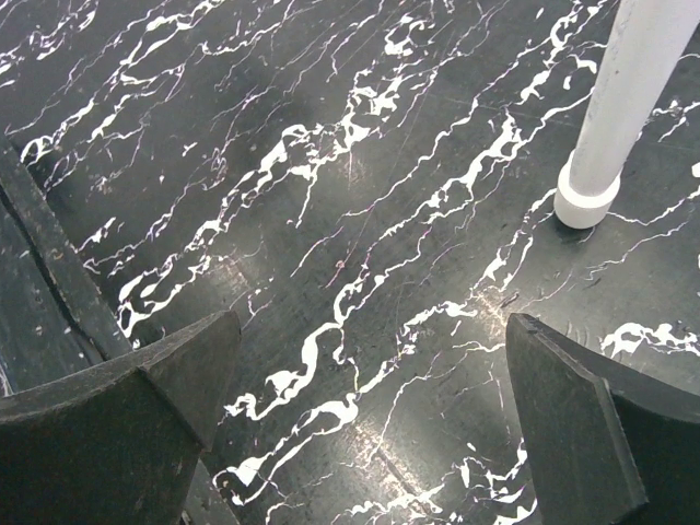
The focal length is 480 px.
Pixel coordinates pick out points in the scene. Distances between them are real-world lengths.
Going straight from pixel 152,128 to pixel 680,146 covers 16.8 inches.
The nearer to the camera, of pixel 680,146 and pixel 241,187, is pixel 680,146.
Pixel 613,136 lies at a distance from pixel 299,181 of about 9.4 inches.
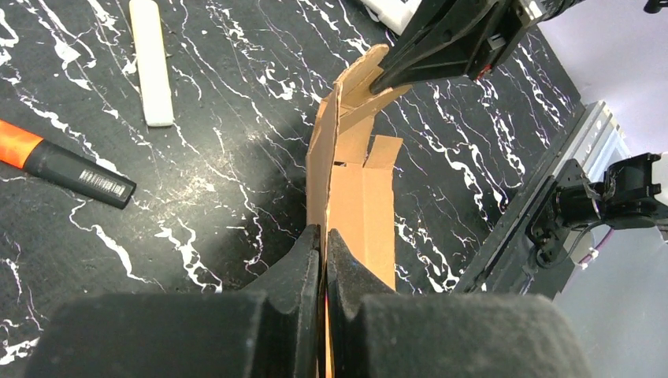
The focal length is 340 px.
Going straight from pixel 70,209 to pixel 549,254 covers 24.1 inches.
The nearer to the camera, of pixel 549,254 and pixel 165,77, is pixel 165,77.
Pixel 389,176 lies at a distance from pixel 65,191 of about 11.7 inches.
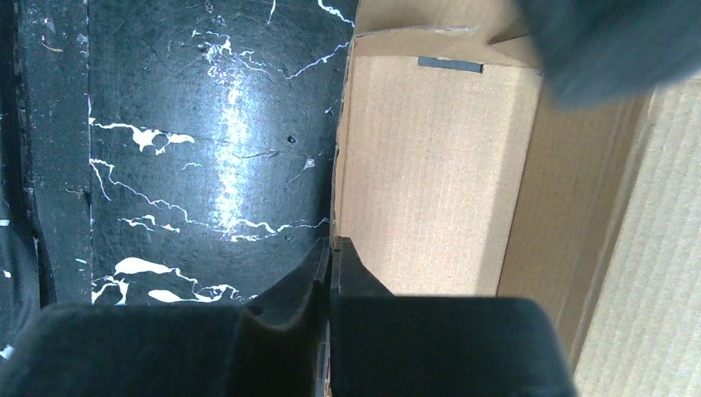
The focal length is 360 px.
Going straight from pixel 121,137 to pixel 256,293 covers 3.8 inches.
Pixel 498,253 lies at a distance from pixel 147,179 of about 6.8 inches.
